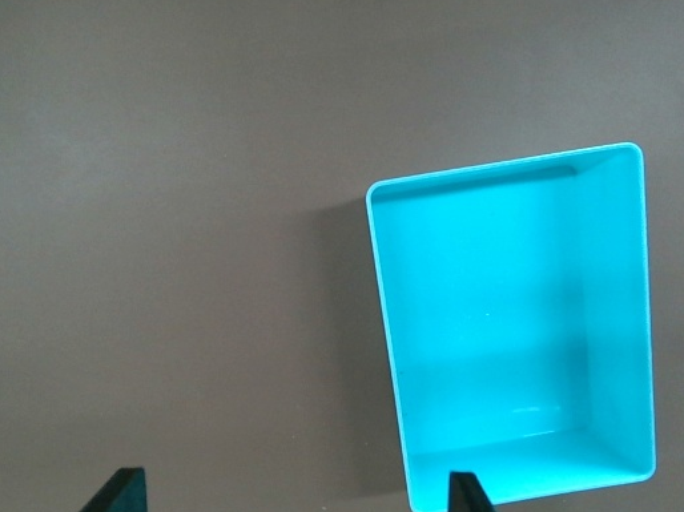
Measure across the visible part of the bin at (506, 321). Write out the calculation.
Actual size ≈ 25.3 cm
Edge pixels: (388, 350), (650, 311)
Size in pixels = sqrt((650 - 388)^2 + (350 - 311)^2) = 265 px
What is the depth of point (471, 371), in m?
0.572
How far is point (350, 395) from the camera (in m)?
0.573
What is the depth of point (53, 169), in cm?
52.3
